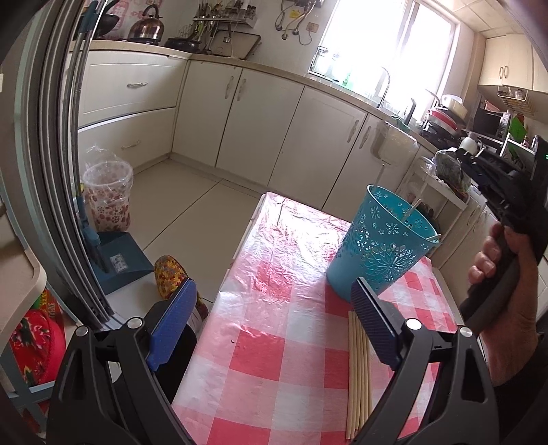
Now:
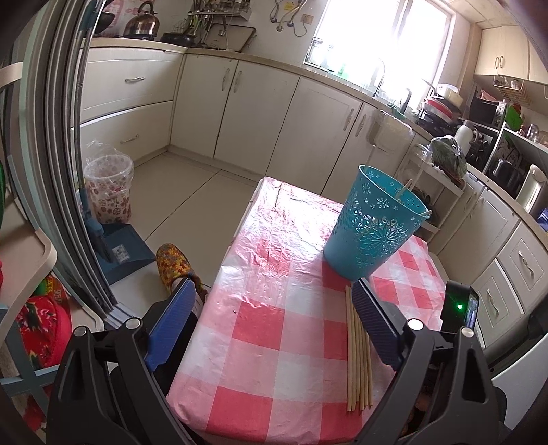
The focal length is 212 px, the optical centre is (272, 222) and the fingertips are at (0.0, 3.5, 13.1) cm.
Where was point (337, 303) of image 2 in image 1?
[340, 330]
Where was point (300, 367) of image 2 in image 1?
[300, 397]
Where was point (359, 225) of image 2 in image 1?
[366, 250]
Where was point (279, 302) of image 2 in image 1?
[280, 331]
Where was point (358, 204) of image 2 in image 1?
[365, 228]
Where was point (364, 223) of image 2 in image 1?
[371, 248]
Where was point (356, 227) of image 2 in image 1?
[362, 252]
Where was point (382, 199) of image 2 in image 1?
[391, 224]
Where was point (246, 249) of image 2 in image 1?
[245, 273]
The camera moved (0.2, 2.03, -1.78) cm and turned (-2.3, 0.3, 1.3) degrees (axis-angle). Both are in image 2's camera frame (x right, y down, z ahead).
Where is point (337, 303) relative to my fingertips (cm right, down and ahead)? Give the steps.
Same point in image 1: (340, 330)
Lens distortion: too large to triangulate
Depth by eye ≈ 28.2 cm
Right of the camera ≈ 9.5 cm
Down from the camera ≈ 11.8 cm
Offset = (right, down, depth) - fingertips = (9.5, 11.8, 28.2) - (0.0, 3.5, 13.1) = (9.5, 8.3, 15.1) cm
If I closed now, would that point be between the fingertips? no
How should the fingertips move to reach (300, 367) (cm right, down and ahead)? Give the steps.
Same point in image 1: (300, 397)
Lens distortion: too large to triangulate
Depth by eye ≈ 19.0 cm
Right of the camera ≈ 3.0 cm
Down from the camera ≈ 15.8 cm
Offset = (right, down, depth) - fingertips = (3.0, 15.8, 19.0) - (0.0, 3.5, 13.1) = (3.0, 12.3, 5.9) cm
If I closed now, would that point be between the fingertips? no
